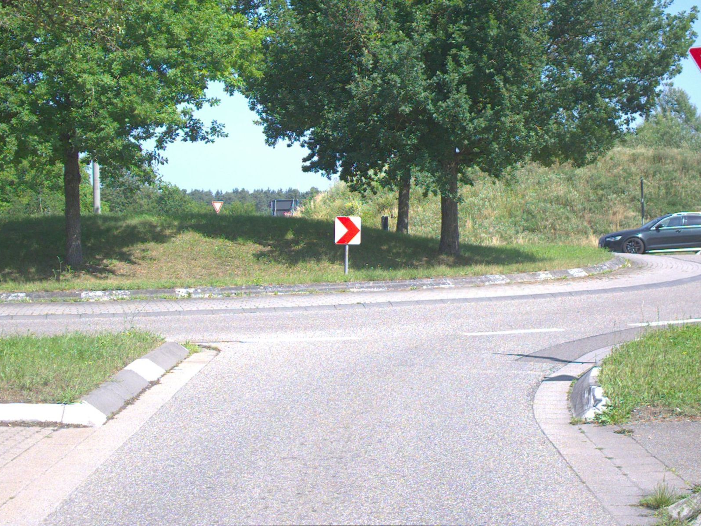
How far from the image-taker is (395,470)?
9.50 m

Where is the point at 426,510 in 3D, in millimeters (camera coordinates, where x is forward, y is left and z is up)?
(8205, -417, -1341)

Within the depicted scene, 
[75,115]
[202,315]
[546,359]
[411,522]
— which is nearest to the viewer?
[411,522]

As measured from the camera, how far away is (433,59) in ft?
96.1

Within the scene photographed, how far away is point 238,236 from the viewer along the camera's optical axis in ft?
102

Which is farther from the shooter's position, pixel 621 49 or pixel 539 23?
pixel 621 49

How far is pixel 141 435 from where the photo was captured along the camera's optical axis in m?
11.0

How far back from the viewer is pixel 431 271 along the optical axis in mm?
27595

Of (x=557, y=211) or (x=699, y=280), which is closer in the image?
(x=699, y=280)

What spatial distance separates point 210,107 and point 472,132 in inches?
194

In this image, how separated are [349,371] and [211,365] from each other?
5.02ft

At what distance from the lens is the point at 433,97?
28.5 metres

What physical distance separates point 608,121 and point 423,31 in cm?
407

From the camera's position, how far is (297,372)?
15.1 metres

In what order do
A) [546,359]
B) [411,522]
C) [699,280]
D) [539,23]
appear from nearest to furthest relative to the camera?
[411,522], [546,359], [539,23], [699,280]

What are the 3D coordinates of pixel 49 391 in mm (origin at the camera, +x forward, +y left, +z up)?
(12188, 2443, -1034)

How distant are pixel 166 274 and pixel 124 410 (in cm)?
1575

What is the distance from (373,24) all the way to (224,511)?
20946 millimetres

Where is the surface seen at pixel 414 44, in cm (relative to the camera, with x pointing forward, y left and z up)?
(2747, -118, 397)

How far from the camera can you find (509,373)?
15177mm

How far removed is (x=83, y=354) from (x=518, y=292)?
12.7 meters

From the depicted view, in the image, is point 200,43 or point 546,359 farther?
point 200,43

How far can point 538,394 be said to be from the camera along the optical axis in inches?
544
